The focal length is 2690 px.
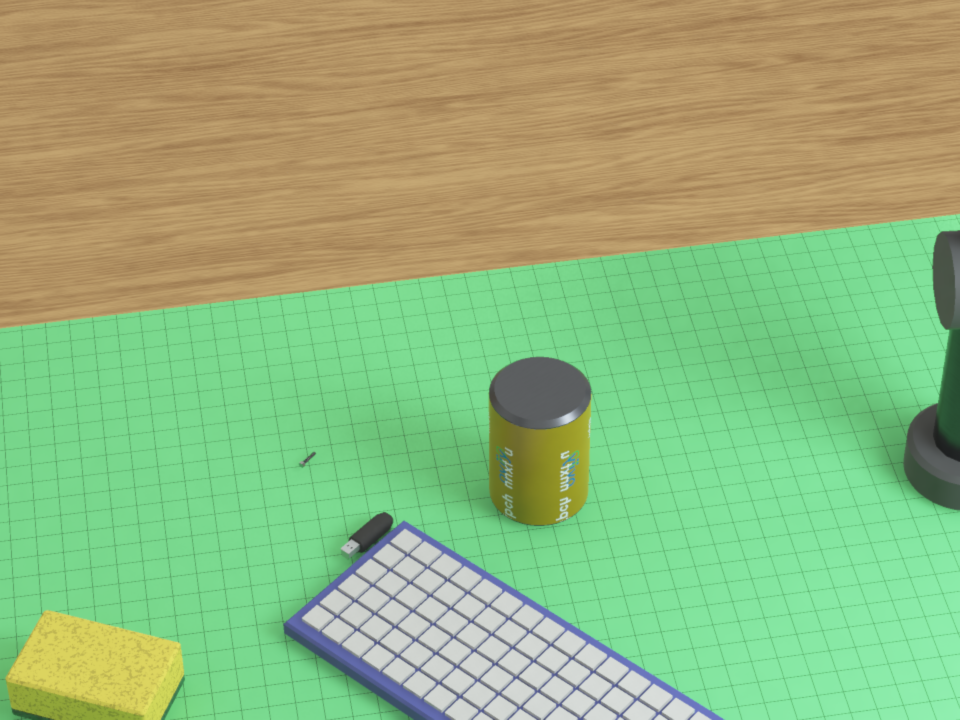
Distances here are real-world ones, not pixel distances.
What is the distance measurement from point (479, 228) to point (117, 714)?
190.8 cm

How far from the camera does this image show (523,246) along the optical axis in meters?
3.639

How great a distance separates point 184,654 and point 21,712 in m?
0.122

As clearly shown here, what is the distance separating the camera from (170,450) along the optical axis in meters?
2.047

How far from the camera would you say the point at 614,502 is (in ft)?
6.577

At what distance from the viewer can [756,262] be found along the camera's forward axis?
219.8 cm

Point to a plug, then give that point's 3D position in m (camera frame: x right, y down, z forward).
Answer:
(367, 534), at (-0.082, 0.128, 1.966)

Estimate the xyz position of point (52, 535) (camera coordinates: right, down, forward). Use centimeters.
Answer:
(-31.5, 12.9, 198.4)

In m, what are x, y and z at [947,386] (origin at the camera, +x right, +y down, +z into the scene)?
(0.339, 0.019, 1.950)

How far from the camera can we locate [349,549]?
1959 millimetres

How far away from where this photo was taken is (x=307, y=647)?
6.235ft

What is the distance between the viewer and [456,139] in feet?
12.486

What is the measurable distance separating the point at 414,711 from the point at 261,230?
1883 millimetres

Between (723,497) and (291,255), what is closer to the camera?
(723,497)

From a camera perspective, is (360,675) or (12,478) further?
(12,478)

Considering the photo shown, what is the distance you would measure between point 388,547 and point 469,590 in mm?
71

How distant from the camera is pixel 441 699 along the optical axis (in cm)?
184.9

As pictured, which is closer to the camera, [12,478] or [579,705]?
[579,705]
